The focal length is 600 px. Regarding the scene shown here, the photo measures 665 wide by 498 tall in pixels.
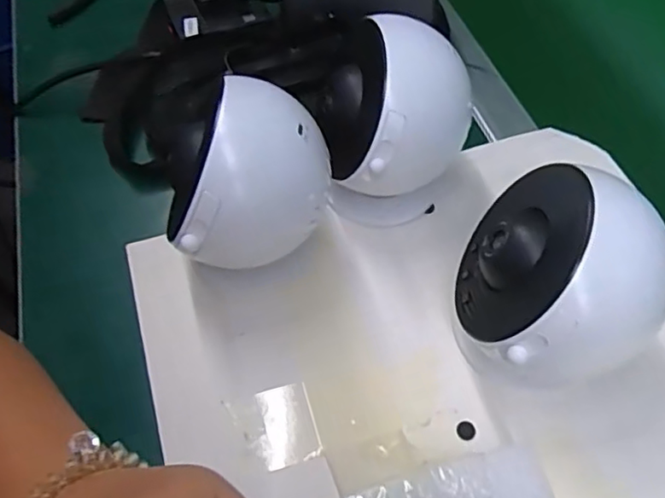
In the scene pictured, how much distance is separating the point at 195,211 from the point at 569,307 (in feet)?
0.602

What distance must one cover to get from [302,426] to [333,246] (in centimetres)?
11.9

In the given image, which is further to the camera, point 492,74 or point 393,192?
point 492,74

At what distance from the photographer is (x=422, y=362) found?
36.2cm

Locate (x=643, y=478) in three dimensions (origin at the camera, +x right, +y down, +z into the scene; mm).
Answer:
(164, 122, 318)

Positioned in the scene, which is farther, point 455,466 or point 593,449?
point 593,449

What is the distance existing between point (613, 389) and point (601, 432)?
26mm

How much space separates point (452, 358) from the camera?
14.27 inches

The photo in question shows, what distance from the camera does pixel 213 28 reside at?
49.3 cm

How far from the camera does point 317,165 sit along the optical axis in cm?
33.1

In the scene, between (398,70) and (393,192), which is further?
(393,192)

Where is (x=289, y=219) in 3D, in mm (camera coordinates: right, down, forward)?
(-23, -16, 333)

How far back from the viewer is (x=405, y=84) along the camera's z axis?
332 mm

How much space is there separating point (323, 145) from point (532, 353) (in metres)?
0.159

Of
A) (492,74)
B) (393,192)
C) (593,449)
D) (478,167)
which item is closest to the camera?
(593,449)

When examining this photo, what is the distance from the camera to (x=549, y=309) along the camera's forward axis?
263mm

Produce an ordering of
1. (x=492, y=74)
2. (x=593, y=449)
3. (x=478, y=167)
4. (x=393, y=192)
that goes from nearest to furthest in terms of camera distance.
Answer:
(x=593, y=449) < (x=393, y=192) < (x=478, y=167) < (x=492, y=74)

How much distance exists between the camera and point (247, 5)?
49.9cm

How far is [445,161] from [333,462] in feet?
0.629

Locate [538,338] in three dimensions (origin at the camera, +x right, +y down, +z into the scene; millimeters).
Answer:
(92, 40, 270)

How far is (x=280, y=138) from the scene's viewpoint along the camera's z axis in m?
0.323

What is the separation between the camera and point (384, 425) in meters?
0.337

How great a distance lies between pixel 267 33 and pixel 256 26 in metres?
0.012
